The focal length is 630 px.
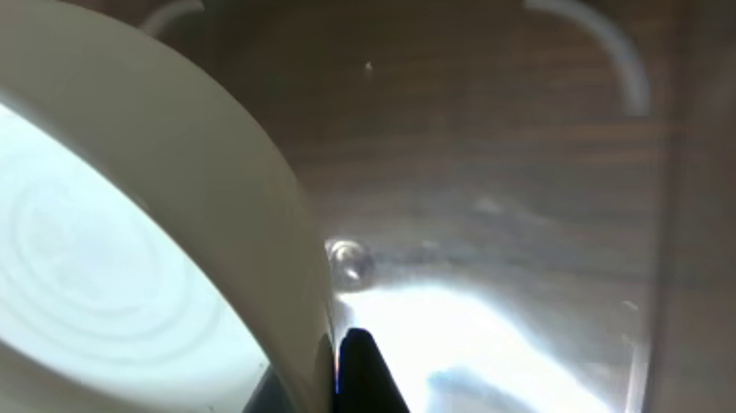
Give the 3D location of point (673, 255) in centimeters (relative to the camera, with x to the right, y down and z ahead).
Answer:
(7.3, 1.1, 15.8)

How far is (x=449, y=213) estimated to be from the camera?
16.9 centimetres

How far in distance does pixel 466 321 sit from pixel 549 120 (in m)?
0.06

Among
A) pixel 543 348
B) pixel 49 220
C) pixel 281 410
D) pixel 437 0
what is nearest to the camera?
pixel 281 410

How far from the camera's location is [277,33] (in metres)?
0.17

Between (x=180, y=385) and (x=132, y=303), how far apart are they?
0.87 inches

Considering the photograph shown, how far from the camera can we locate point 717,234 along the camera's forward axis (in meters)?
0.15

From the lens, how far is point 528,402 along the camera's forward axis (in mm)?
178

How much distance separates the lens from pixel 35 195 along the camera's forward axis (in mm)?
130

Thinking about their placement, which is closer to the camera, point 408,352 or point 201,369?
point 201,369

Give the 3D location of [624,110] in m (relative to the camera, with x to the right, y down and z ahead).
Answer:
(0.060, -0.023, 0.150)

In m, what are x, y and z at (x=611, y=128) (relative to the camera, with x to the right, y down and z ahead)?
(0.058, -0.019, 0.152)

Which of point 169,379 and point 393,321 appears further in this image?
point 393,321

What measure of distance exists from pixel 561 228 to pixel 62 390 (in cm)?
12.6

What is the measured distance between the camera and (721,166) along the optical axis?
0.490 ft

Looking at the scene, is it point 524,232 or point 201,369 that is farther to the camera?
point 524,232

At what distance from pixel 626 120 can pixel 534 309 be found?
5.4cm

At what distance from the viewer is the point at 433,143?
164 millimetres

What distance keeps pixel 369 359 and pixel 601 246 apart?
9.5 centimetres

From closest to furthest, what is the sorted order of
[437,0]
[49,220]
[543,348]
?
[49,220] < [437,0] < [543,348]

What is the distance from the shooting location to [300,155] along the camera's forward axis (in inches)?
6.86

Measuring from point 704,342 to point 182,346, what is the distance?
0.13 metres

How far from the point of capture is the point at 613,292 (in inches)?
6.47
